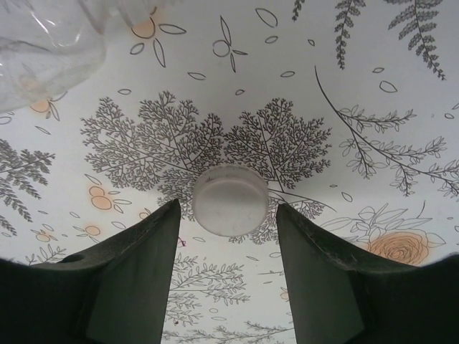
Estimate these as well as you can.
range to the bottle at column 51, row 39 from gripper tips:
11 centimeters.
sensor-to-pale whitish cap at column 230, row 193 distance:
14 centimeters.
